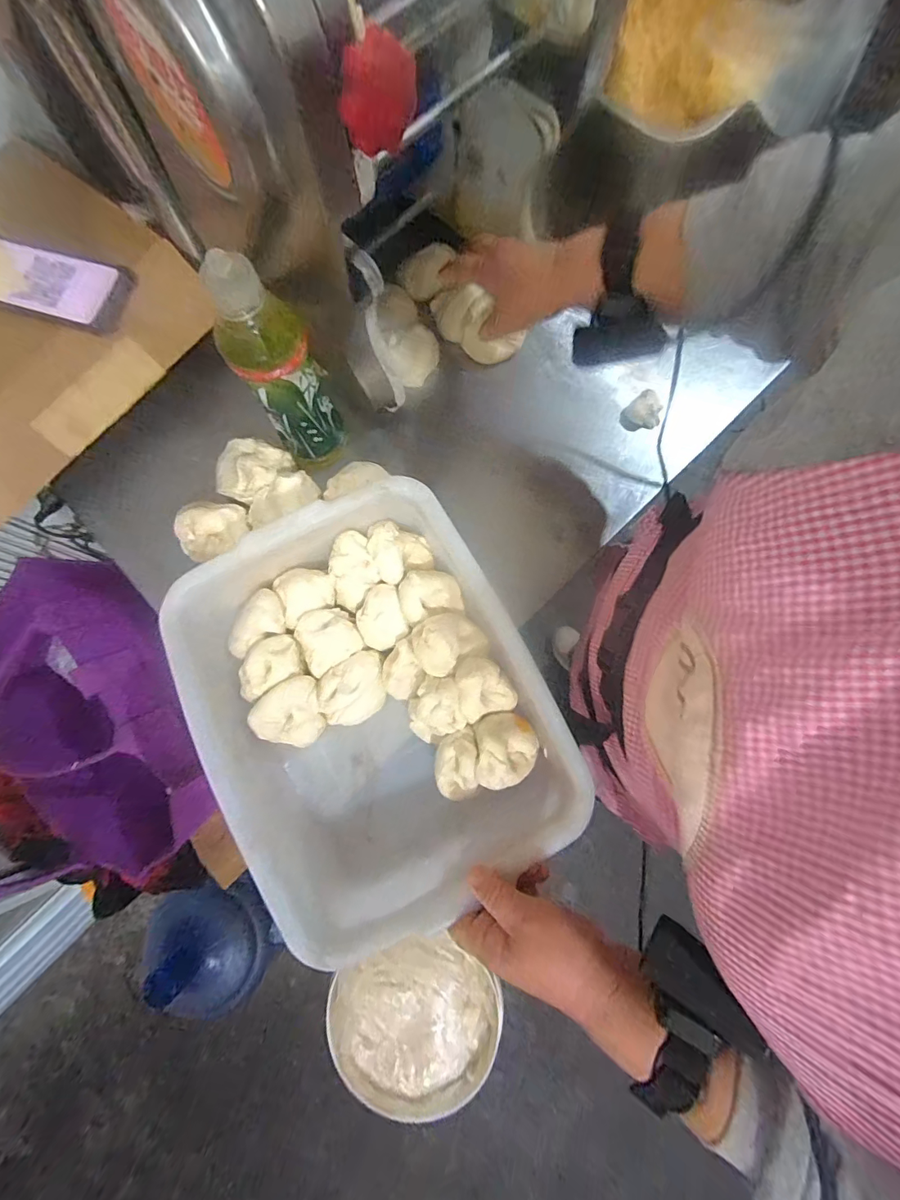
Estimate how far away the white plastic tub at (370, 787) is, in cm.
43.2
